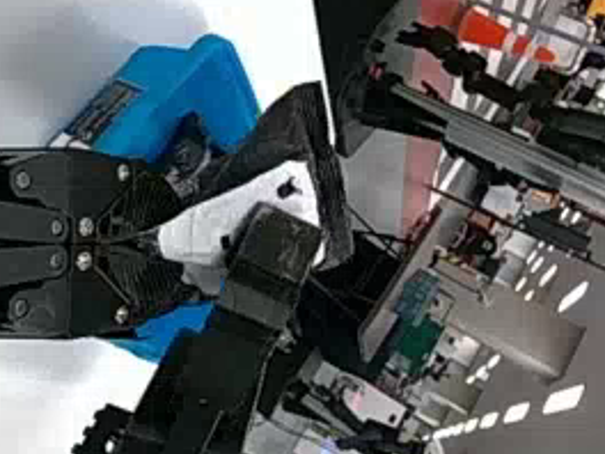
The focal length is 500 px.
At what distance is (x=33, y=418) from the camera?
1.686 feet

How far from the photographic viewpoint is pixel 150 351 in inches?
19.46

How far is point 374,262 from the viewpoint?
2.793 meters

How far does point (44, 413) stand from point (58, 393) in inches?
0.92

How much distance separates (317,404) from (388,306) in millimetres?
1209

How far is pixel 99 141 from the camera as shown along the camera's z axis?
344 millimetres

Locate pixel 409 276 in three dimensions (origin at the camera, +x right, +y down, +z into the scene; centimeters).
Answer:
(55.1, 25.4, 250.8)

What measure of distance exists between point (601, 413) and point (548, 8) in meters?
5.325

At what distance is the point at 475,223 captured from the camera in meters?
7.838

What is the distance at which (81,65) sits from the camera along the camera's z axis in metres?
0.379

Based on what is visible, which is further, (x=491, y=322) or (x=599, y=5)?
(x=599, y=5)

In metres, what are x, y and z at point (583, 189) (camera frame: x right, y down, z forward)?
(1.010, -0.137, 1.709)

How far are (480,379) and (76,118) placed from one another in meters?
9.131

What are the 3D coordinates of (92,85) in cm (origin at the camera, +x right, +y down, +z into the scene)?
(-15.9, -10.8, 39.4)

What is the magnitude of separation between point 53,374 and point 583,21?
9.421 meters

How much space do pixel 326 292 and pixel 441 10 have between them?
2054 millimetres

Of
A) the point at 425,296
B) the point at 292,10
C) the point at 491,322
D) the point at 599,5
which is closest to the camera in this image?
the point at 292,10

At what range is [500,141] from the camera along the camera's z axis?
5.814ft

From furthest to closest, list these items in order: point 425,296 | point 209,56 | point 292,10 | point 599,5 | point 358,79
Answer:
1. point 599,5
2. point 425,296
3. point 358,79
4. point 292,10
5. point 209,56

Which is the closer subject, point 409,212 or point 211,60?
point 211,60

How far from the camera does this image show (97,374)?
0.573 m

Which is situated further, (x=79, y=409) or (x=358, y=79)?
(x=358, y=79)

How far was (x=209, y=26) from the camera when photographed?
0.467 meters
